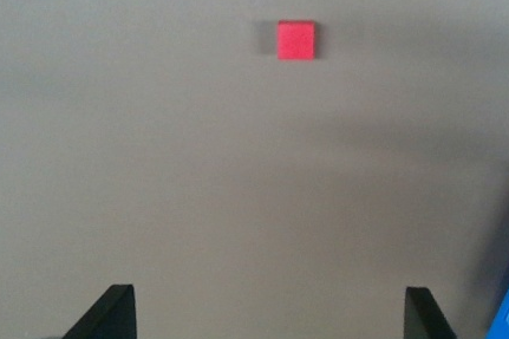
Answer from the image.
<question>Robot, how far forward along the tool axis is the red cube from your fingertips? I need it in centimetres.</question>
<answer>That'd be 28.7 centimetres.</answer>
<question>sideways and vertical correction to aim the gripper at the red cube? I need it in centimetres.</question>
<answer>I'd say 0.5 centimetres right and 14.3 centimetres up.</answer>
